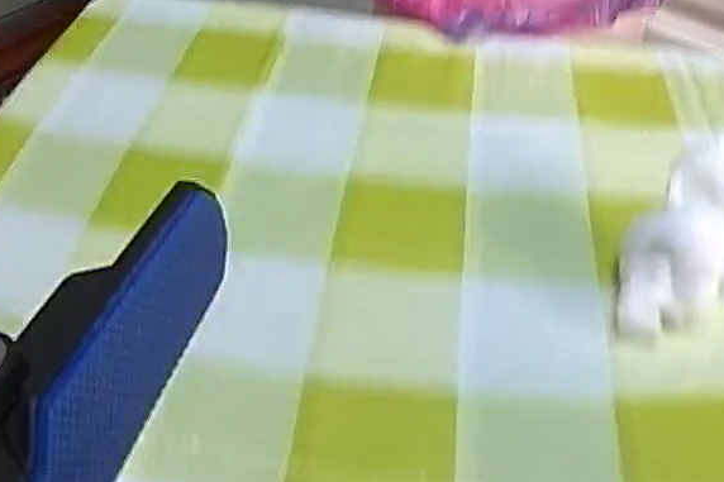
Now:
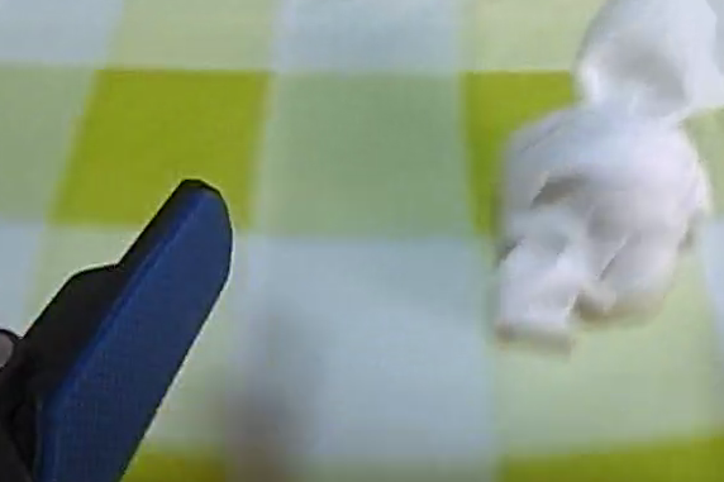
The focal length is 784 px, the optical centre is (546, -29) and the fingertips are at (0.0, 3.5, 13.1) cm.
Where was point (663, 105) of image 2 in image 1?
[715, 208]
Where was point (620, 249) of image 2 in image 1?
[688, 279]
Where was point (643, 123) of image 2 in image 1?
[702, 214]
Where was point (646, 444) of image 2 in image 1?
[697, 393]
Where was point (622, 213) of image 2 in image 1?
[689, 257]
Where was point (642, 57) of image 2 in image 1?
[704, 181]
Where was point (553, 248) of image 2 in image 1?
[651, 279]
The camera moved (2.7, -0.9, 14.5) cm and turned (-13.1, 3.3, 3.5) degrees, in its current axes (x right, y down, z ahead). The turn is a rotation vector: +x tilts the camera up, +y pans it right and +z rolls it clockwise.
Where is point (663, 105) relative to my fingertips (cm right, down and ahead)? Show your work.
Match in image 1: (715, 208)
Lens distortion: too large to triangulate
Depth by eye ≈ 16.5 cm
Right of the camera = (x − centre x) × depth ÷ focal length = (663 − 546) × 16.5 ÷ 784 = 2.5 cm
Down from the camera = (y − centre y) × depth ÷ focal length = (105 − (-29)) × 16.5 ÷ 784 = 2.8 cm
Offset = (right, down, depth) − fingertips = (2.5, 2.8, 16.5) − (0.0, 3.5, 13.1) = (2.5, -0.7, 3.4) cm
Between the fingers? no
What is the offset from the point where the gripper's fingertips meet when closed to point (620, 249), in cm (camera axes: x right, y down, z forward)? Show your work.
Match in image 1: (688, 279)
Lens distortion: too large to triangulate
Depth by eye ≈ 15.4 cm
Right of the camera ≈ 1.5 cm
Down from the camera ≈ 5.7 cm
Offset = (right, down, depth) − fingertips = (1.5, 5.7, 15.4) − (0.0, 3.5, 13.1) = (1.5, 2.2, 2.3) cm
Between the fingers? no
